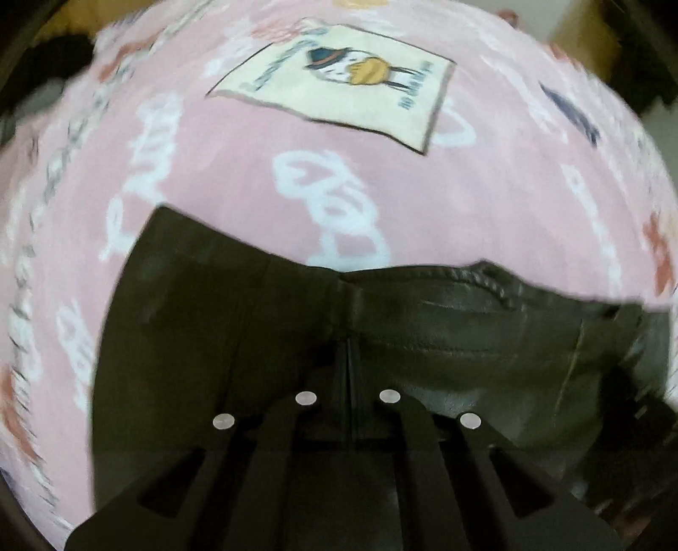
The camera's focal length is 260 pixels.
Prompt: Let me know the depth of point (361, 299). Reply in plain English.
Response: About 11.4 centimeters from the camera.

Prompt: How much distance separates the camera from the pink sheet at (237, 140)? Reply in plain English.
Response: I'd estimate 13.1 centimeters.

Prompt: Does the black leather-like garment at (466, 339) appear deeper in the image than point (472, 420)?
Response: Yes

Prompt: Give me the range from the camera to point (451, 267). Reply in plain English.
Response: I'd say 11.6 centimeters.

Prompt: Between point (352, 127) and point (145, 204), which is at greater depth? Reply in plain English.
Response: Point (352, 127) is the farther one.

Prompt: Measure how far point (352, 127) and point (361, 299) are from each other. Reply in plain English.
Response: My estimate is 10.7 centimeters.

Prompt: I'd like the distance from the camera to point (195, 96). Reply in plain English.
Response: The camera is 14.1 centimeters from point (195, 96).

